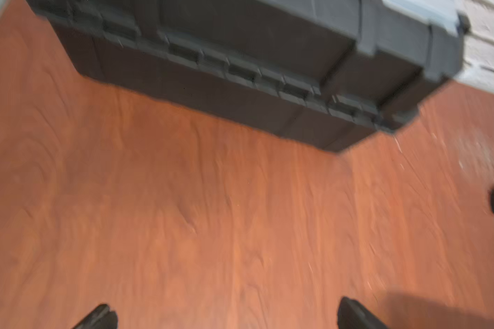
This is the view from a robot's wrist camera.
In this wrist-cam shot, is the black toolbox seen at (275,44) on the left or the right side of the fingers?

Right.

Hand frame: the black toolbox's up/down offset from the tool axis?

8.9cm up.

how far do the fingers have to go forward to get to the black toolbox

17.3cm.

